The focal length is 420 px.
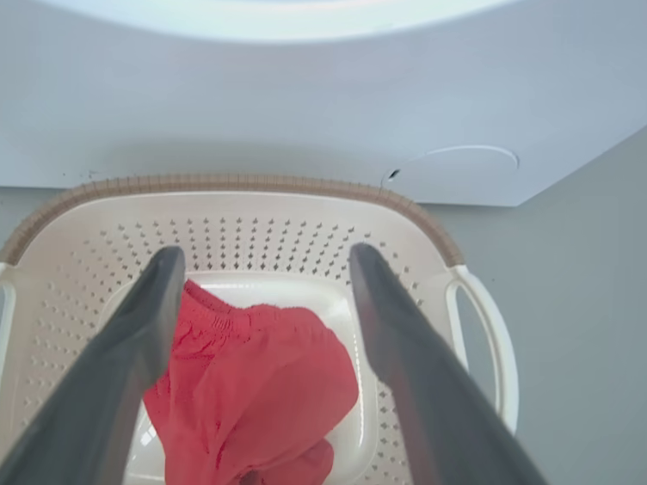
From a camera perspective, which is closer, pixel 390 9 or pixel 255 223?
pixel 390 9

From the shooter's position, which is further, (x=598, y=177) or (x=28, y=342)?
(x=598, y=177)

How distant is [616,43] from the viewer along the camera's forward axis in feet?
0.792

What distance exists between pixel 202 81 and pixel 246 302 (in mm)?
212

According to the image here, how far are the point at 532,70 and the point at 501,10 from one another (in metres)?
0.057

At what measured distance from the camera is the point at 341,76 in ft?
0.831

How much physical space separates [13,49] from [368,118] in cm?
22.2

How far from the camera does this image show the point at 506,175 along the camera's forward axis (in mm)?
390

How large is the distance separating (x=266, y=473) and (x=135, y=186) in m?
0.217

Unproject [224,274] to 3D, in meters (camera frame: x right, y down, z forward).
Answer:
(-0.092, 0.030, 0.389)

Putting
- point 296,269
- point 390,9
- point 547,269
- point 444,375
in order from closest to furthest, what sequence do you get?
point 444,375, point 390,9, point 296,269, point 547,269

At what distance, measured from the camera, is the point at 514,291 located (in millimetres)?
475

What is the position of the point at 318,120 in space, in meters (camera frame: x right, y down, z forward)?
(-0.003, -0.085, 0.293)

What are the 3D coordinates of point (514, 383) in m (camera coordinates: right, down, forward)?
(0.104, 0.077, 0.244)

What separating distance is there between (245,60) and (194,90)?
44 millimetres

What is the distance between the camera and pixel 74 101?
25.9 centimetres

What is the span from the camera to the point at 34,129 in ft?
0.938

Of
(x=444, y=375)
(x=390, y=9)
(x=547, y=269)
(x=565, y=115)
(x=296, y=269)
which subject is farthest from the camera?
(x=547, y=269)

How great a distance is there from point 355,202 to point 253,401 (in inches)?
5.95

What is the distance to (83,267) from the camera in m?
0.307

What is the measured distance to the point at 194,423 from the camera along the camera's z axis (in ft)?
0.908

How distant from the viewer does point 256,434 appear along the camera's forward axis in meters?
0.272
